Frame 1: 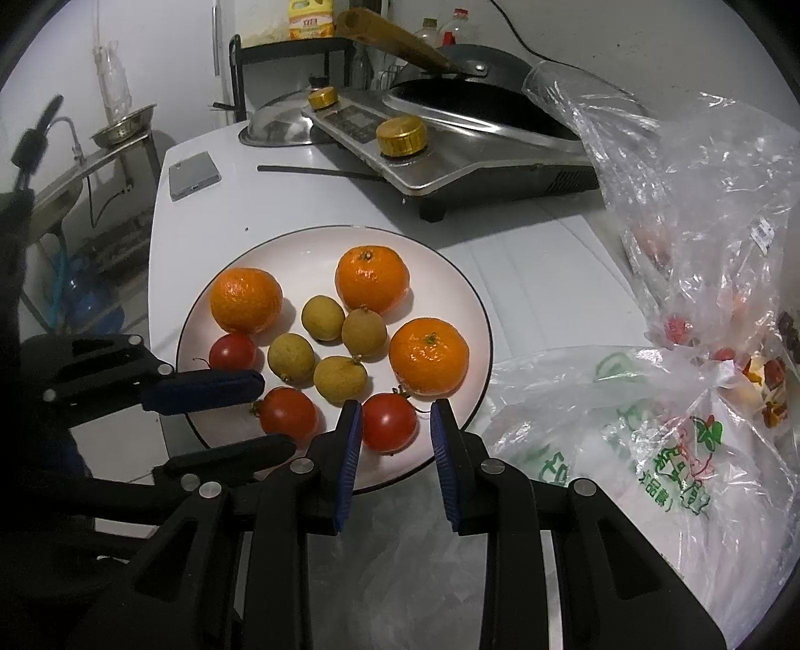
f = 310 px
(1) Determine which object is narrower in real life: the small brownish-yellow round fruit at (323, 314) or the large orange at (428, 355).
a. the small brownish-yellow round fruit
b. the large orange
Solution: a. the small brownish-yellow round fruit
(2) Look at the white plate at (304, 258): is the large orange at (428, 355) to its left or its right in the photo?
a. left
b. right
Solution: b. right
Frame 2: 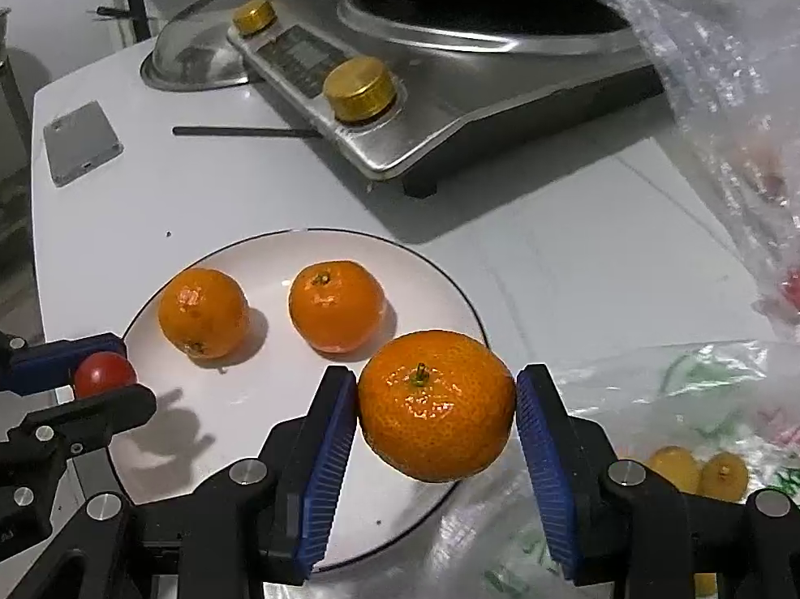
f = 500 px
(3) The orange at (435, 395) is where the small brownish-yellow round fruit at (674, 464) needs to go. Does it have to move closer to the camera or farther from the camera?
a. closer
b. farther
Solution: a. closer
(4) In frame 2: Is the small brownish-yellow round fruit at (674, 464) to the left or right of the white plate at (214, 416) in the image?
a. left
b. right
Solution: b. right
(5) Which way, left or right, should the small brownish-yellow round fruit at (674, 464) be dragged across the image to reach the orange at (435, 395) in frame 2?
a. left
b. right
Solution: a. left
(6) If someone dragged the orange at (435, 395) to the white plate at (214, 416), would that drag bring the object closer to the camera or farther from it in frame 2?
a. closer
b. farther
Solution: b. farther
